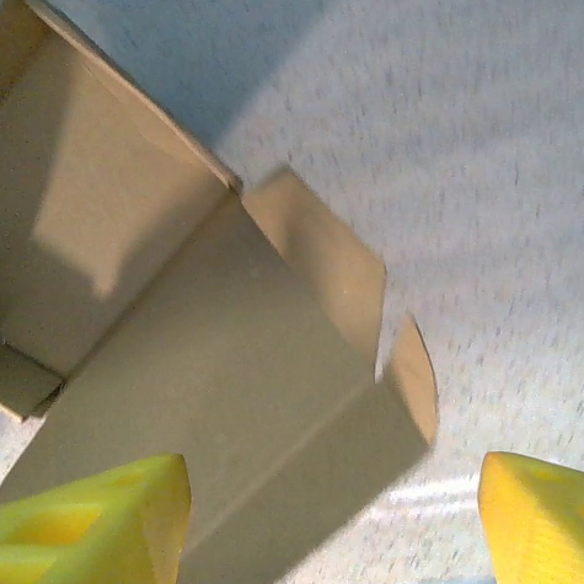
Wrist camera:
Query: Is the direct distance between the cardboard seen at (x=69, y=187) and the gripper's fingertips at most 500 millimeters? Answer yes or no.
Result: yes
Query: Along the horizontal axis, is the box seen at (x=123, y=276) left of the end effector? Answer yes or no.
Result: yes
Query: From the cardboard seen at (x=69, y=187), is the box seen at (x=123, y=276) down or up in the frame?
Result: down
